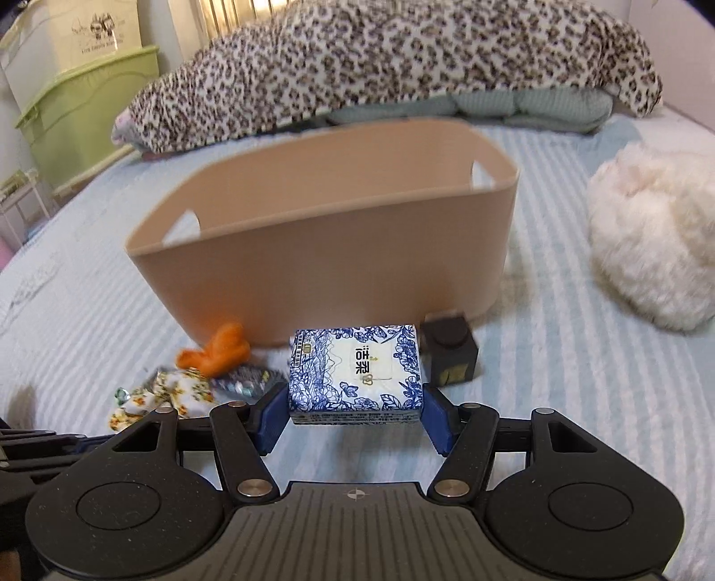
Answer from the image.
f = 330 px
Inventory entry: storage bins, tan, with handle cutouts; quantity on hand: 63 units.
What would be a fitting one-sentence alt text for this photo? A black robotic gripper holds a patterned packet in front of a tan bin on a striped bedcover.
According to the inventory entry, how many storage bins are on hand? The entry lists 63 units on hand.
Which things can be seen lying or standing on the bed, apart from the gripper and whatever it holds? Tan bin, leopard-print fabric item, fluffy white item, orange item, small dark box, patterned fabric item
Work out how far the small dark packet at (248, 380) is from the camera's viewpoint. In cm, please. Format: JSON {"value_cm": 21.6}
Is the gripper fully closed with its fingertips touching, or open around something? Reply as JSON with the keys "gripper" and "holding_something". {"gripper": "open", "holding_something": true}
